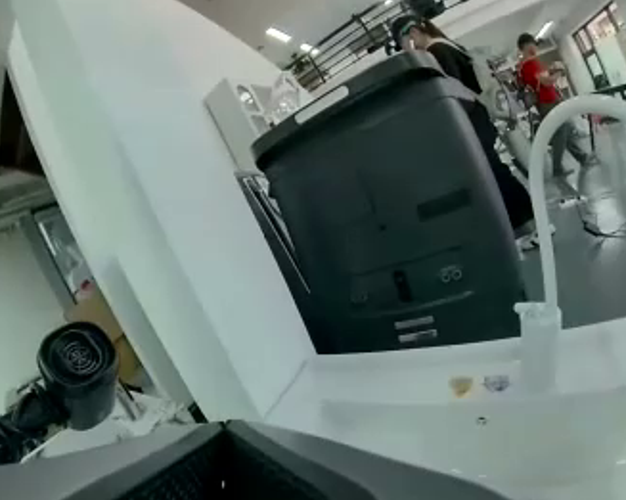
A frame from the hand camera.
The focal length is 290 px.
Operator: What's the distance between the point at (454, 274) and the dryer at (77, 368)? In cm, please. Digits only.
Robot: 74.7
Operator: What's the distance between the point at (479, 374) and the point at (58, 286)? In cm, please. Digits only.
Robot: 255.4
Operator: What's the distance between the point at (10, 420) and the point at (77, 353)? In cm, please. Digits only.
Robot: 9.1
